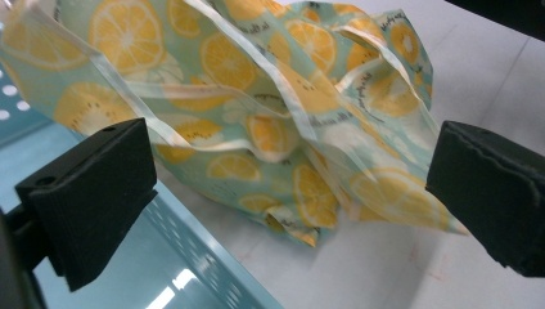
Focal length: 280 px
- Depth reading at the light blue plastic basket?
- 0.189 metres
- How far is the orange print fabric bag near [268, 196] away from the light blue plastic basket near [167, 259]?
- 0.081 metres
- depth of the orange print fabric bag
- 0.190 metres
